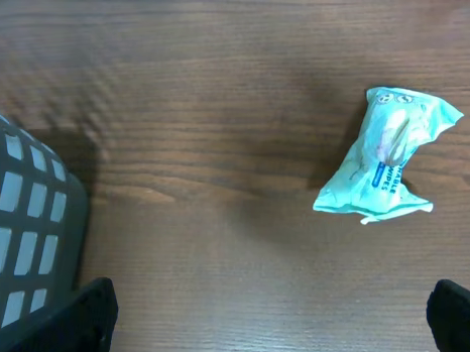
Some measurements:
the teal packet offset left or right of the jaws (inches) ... right by 4
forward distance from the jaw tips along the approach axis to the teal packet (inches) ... 7
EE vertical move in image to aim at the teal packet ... up
